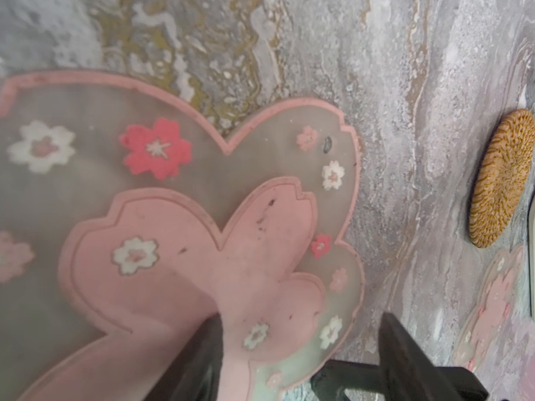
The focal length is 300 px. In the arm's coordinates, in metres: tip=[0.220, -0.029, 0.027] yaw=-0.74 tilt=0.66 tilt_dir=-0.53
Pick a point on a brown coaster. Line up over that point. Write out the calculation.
Brown coaster: pixel (506, 164)
Going straight down, the gripper lands at: (264, 292)
Offset right in the picture: about 0.210 m
Offset up in the picture: about 0.004 m
Picture right, in the arm's axes = (cos(yaw), sin(yaw)) = (cos(-0.74), sin(-0.74)) = (0.738, -0.674)
Picture up, in the arm's axes = (-sin(yaw), cos(yaw)) = (0.674, 0.738)
Move = offset right * picture right + offset up * picture up = 0.210 * (0.738, -0.674) + 0.004 * (0.674, 0.738) = (0.158, -0.139) m
New position = tip + move = (0.220, -0.029) + (0.158, -0.139) = (0.378, -0.168) m
Length of the move = sqrt(0.158^2 + (-0.139)^2) = 0.210 m
Already lined up (within 0.02 m)? 0.210 >= 0.02, so no
